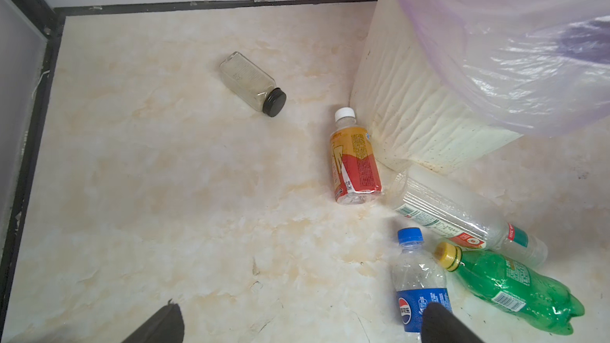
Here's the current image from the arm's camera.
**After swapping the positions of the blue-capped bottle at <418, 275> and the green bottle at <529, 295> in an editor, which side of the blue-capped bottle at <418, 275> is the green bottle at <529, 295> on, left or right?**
Left.

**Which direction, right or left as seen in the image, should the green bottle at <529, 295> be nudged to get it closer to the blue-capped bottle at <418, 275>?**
Left.

